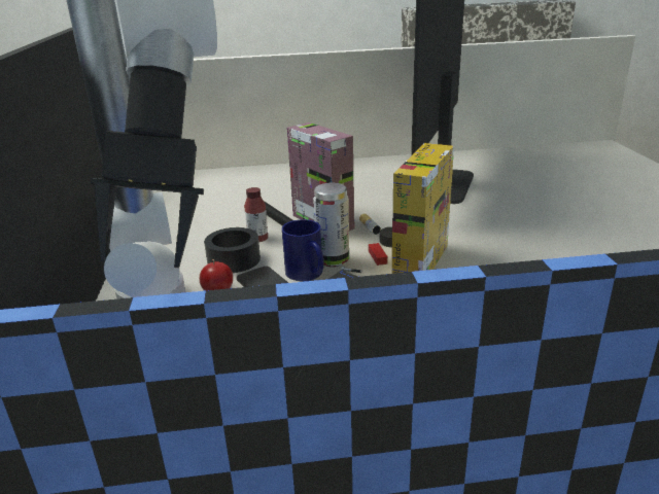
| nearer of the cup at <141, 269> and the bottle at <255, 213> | cup |
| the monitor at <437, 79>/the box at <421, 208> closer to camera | box |
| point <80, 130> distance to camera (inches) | 53 |
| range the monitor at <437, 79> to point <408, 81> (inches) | 13 |
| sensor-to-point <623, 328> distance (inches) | 21 |
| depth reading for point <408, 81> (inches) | 63 |
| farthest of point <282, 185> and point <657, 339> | point <282, 185> |
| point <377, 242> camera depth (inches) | 47 |
